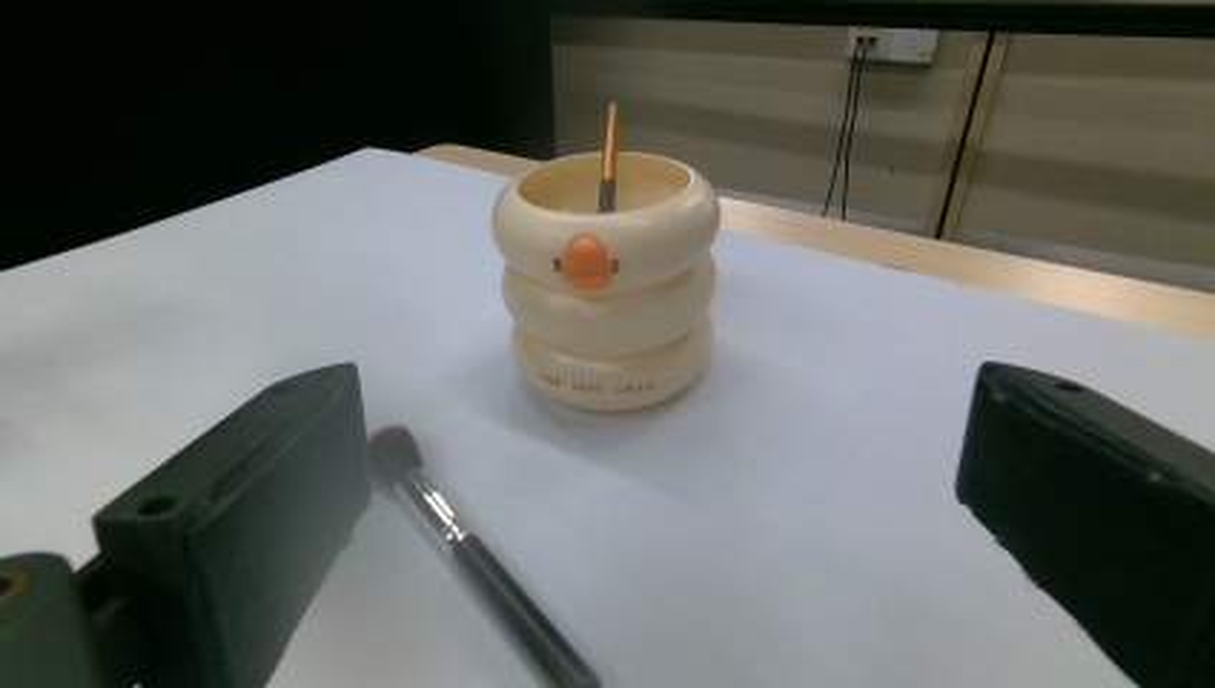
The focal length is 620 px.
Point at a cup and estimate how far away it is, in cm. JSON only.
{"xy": [608, 273], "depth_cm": 24.5}
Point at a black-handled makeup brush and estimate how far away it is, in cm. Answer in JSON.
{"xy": [394, 457], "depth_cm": 26.1}
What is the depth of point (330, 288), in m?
0.417
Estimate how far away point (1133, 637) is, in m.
0.064
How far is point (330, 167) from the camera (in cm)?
62.7
